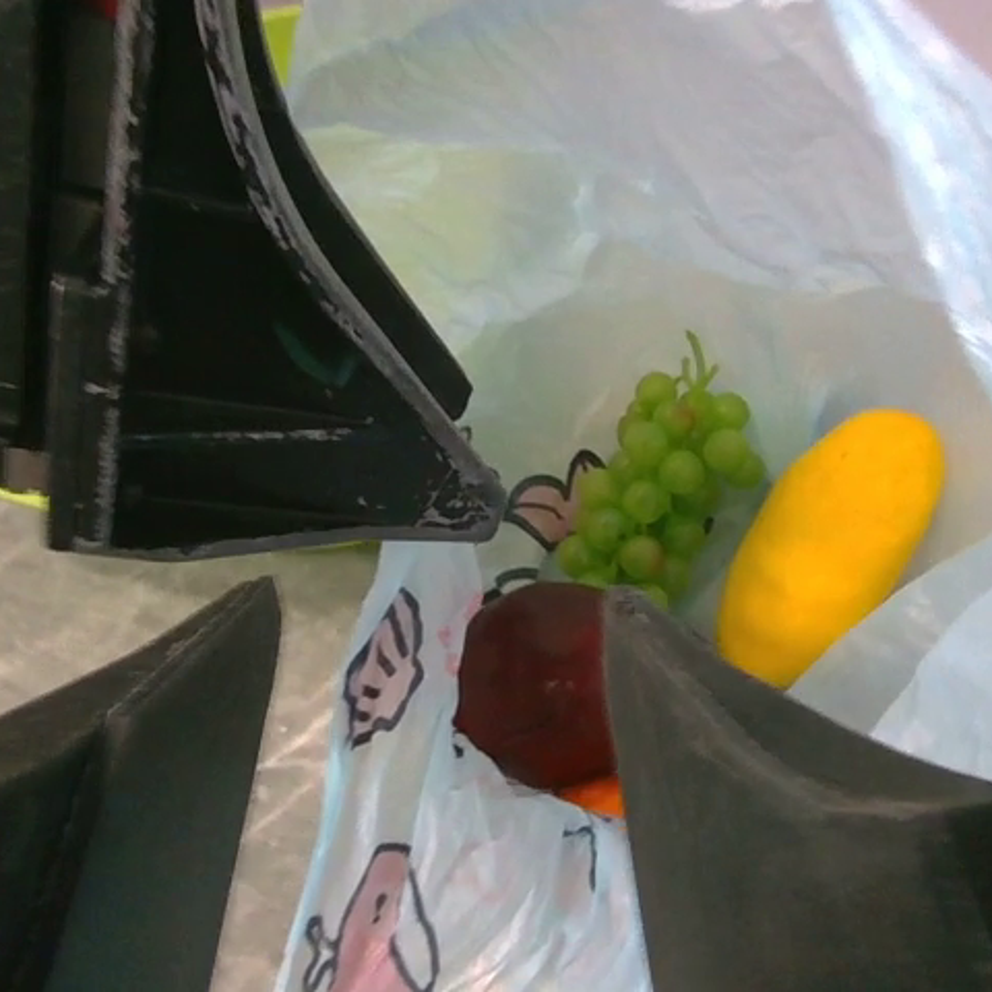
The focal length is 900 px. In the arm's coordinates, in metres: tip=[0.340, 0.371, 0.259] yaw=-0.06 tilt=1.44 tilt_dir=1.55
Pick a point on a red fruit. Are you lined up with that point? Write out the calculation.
Red fruit: pixel (538, 683)
Going straight down, the gripper lands at: (631, 862)
Error right in the picture ≈ -0.017 m
Error up in the picture ≈ 0.045 m
Picture right, in the arm's axes = (cos(yaw), sin(yaw)) = (cos(-0.06), sin(-0.06)) = (0.998, -0.060)
Picture up, in the arm's axes = (-sin(yaw), cos(yaw)) = (0.060, 0.998)
Move = error right * picture right + error up * picture up = -0.017 * (0.998, -0.060) + 0.045 * (0.060, 0.998) = (-0.014, 0.046) m
Goal = tip + move = (0.340, 0.371) + (-0.014, 0.046) = (0.326, 0.417) m
Length of the move = sqrt((-0.014)^2 + 0.046^2) = 0.048 m
Lined up (within 0.02 m)? 0.048 >= 0.02, so no
